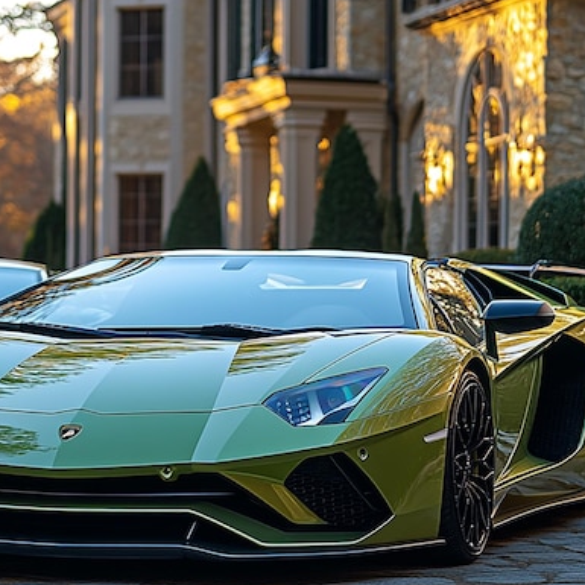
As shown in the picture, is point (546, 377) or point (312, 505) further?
point (546, 377)

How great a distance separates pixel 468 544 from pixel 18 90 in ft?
165

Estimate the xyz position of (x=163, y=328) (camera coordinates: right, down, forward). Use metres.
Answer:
(-0.50, 0.14, 7.33)

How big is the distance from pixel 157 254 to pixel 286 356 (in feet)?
5.66

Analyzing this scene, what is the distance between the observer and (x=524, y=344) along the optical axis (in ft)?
27.0

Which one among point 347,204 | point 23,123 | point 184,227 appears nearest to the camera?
point 347,204

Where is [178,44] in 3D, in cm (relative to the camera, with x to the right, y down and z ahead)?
(-236, -513, 3872)

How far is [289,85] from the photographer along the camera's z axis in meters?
28.8

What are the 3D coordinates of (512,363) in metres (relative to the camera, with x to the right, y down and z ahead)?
(0.92, 0.30, 7.94)

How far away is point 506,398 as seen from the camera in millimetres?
7798

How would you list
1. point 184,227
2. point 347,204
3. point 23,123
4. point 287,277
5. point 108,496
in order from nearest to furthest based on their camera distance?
point 108,496 → point 287,277 → point 347,204 → point 184,227 → point 23,123

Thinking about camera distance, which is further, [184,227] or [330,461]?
[184,227]

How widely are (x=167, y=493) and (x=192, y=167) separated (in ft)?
107

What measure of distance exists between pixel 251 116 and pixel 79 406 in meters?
25.0

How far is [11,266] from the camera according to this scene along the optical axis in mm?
12304

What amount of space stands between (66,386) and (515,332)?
2215mm

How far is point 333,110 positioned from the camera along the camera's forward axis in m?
29.5

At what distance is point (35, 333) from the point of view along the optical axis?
737cm

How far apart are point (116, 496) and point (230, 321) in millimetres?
1306

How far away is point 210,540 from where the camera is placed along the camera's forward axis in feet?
20.5

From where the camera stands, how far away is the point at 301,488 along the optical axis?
630 centimetres

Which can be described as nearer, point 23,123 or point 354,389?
point 354,389

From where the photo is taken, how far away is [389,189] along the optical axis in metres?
29.5
